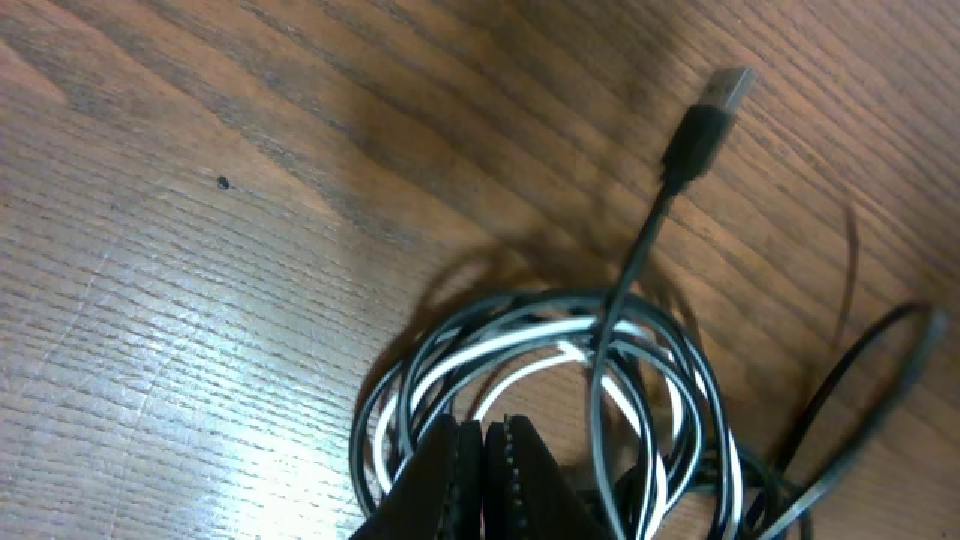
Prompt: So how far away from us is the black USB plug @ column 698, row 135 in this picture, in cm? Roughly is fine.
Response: 17

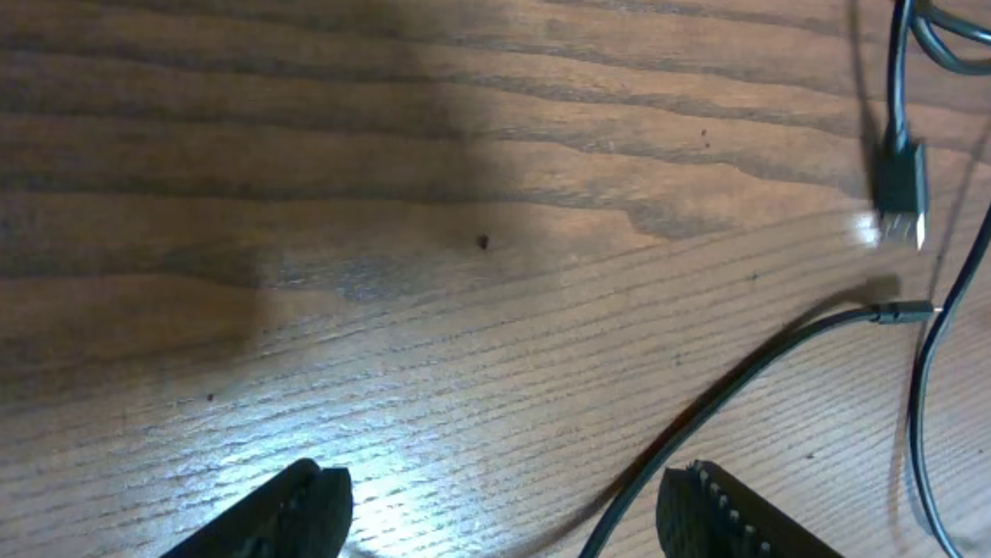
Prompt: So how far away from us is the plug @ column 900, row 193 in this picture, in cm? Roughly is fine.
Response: 21

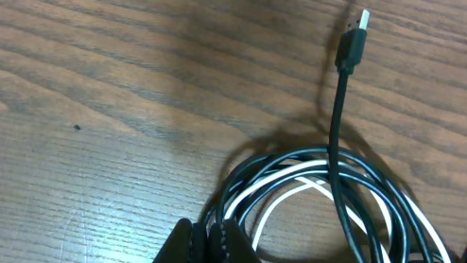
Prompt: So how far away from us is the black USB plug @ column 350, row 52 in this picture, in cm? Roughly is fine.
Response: 16

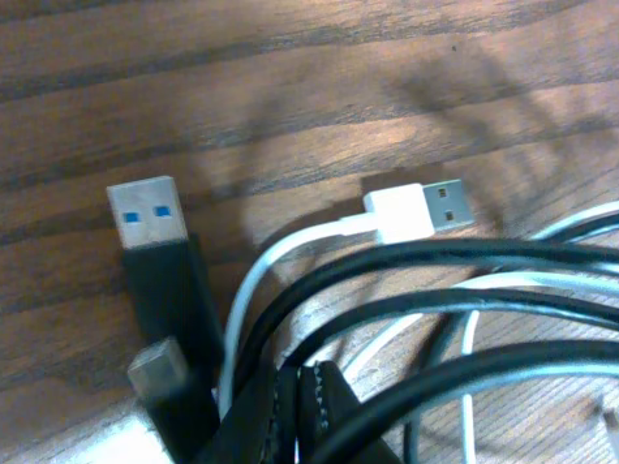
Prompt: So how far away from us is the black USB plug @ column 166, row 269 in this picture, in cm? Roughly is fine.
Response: 8

